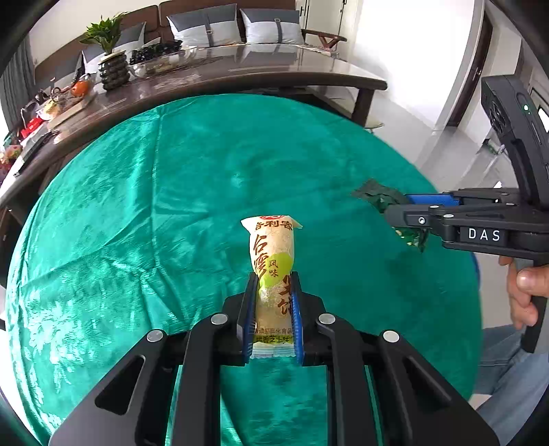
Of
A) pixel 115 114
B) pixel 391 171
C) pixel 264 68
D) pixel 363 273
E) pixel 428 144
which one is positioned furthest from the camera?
pixel 428 144

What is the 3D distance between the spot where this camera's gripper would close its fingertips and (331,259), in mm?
60

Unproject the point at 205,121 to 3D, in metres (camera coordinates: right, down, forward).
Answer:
(-0.108, -0.169, 0.285)

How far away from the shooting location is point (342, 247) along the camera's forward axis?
0.17 meters

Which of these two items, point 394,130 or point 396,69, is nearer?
point 394,130

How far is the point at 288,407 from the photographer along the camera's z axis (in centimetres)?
10.0

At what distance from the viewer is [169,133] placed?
26.4 cm

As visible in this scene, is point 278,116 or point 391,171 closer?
point 391,171

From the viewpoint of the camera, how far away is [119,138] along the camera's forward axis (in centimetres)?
26.2

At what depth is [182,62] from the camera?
42.1 cm

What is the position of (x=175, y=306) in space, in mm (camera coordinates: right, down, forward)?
(-72, 56, 134)

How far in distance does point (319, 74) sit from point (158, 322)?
59.3cm

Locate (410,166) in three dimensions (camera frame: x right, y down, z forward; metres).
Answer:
(0.209, -0.097, 0.263)

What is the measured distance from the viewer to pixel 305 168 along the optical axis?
230 mm

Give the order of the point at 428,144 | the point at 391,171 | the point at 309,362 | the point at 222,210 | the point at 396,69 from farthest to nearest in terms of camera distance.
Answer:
the point at 396,69, the point at 428,144, the point at 391,171, the point at 222,210, the point at 309,362

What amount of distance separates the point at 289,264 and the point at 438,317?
0.16 meters

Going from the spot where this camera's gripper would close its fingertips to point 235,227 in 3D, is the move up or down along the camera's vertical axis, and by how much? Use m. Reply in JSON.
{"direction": "up", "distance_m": 0.037}

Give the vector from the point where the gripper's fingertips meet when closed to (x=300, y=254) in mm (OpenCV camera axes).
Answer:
(21, -15, 37)

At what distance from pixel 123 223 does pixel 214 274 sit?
11.5 cm

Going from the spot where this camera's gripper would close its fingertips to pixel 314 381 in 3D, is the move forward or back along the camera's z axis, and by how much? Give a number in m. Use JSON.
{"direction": "back", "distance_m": 0.019}

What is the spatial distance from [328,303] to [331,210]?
9.0cm

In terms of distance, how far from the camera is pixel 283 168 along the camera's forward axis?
22.6cm

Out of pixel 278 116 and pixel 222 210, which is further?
pixel 278 116

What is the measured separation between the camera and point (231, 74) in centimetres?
36.9

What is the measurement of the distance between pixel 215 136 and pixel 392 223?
239 millimetres

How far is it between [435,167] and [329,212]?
1.48m

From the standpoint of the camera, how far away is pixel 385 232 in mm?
186
